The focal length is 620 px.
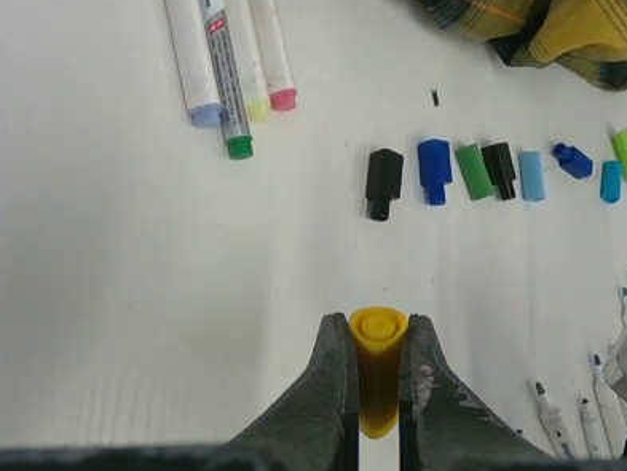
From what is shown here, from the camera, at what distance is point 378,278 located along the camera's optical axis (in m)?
0.29

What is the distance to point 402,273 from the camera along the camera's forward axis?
305 mm

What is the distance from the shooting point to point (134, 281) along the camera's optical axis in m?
0.23

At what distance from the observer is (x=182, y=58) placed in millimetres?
249

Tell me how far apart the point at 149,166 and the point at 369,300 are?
0.375ft

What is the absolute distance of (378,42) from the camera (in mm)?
320

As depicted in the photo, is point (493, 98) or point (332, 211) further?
point (493, 98)

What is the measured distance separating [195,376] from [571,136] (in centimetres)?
31.1

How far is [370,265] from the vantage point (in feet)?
0.96

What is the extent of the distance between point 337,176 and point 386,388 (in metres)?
0.17

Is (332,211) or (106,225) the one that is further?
(332,211)

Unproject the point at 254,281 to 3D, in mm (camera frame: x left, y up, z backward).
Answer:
(23, -19, -257)

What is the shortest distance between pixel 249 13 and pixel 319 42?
1.69 inches

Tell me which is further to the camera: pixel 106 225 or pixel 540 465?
pixel 106 225

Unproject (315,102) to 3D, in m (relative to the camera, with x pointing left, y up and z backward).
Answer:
(-0.001, 0.061, -0.290)

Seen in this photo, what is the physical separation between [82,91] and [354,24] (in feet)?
0.46

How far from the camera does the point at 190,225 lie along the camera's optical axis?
9.67 inches

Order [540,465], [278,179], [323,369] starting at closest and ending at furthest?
1. [540,465]
2. [323,369]
3. [278,179]

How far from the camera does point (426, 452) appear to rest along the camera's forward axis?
0.07m

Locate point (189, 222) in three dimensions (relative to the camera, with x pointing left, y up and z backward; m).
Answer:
(0.047, 0.005, -0.245)

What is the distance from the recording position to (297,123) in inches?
11.11

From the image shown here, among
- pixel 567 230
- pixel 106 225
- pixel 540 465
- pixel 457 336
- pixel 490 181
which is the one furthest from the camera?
pixel 567 230

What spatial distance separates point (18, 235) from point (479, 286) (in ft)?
0.74
